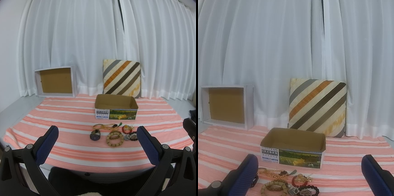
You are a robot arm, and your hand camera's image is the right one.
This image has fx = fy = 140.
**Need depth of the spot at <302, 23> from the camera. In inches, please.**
34.9 in.

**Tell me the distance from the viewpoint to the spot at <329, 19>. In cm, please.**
86.3 cm.

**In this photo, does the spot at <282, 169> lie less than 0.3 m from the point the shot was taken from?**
No.

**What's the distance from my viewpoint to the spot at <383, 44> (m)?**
0.771 m.

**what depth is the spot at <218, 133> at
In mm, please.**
825 mm.

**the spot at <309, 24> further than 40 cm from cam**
Yes.

